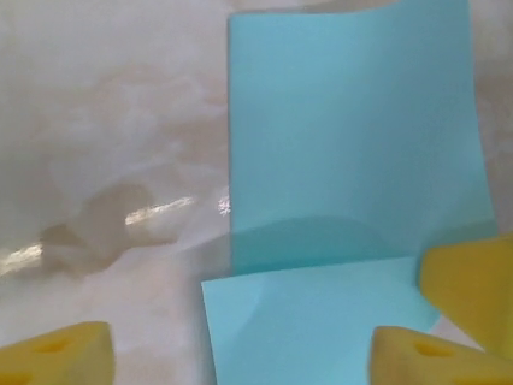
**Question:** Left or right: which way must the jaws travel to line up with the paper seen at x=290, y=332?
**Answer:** Right.

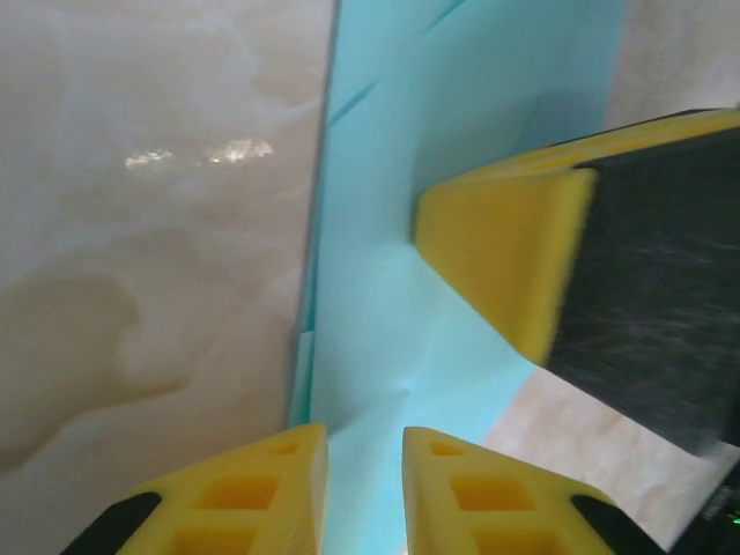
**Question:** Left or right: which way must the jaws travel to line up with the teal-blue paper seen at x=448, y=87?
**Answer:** Right.

